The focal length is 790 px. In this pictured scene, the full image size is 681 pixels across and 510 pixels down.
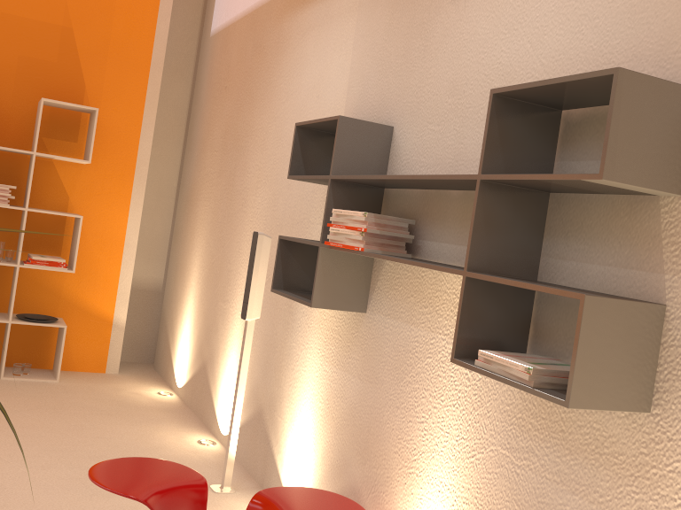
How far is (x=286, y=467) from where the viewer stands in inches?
152

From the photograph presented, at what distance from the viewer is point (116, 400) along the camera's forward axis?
5383mm

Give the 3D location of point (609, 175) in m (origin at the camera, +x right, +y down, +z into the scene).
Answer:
(0.61, -0.18, 1.82)

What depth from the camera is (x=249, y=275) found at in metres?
3.95

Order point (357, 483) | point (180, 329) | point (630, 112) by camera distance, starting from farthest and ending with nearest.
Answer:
point (180, 329) > point (357, 483) > point (630, 112)

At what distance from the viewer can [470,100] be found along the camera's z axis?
110 inches

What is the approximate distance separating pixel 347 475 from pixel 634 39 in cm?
204

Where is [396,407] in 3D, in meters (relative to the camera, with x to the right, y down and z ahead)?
(0.21, 0.58, 2.99)

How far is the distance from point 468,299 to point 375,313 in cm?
100

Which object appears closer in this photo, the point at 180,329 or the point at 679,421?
the point at 679,421

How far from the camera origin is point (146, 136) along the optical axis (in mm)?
6111

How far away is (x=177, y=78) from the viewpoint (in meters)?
6.67

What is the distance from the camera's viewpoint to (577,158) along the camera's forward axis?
226cm

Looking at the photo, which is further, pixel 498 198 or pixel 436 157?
pixel 436 157

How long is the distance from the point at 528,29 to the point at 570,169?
0.55 metres

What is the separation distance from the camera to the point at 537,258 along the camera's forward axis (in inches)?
92.6

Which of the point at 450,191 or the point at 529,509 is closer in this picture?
the point at 529,509

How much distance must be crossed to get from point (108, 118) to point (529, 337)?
4.50 meters

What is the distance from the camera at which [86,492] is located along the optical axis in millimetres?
3657

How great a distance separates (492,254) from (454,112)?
79cm

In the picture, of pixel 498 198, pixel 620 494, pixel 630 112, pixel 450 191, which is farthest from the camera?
pixel 450 191

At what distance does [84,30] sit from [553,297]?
474 cm

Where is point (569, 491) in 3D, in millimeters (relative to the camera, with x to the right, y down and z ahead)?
(610, 631, 2148)
